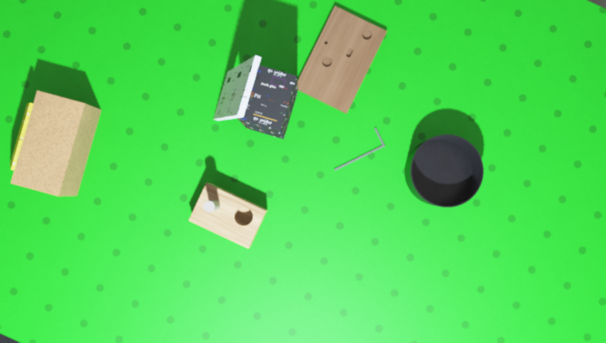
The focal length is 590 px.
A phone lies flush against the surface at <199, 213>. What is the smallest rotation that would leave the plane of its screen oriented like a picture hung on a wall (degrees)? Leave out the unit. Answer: 90
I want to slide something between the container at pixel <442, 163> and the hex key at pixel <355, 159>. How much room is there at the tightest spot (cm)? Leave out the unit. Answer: 3.7
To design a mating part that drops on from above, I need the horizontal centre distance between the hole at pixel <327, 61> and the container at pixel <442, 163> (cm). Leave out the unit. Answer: 23.3
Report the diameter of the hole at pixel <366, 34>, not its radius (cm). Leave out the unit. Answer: 1.4
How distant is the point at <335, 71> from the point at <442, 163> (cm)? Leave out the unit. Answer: 21.0
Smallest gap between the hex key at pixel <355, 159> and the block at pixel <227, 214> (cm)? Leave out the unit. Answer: 11.5
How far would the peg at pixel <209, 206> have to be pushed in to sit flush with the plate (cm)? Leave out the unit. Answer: 5.4
